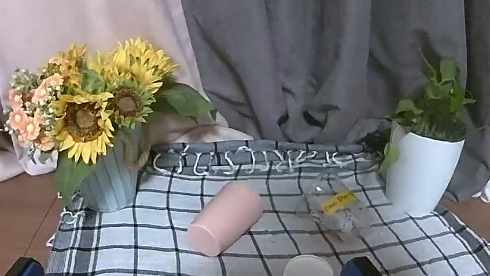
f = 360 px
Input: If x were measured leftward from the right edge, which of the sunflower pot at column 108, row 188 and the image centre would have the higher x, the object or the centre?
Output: the object
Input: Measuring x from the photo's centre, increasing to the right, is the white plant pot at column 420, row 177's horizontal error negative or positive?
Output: positive
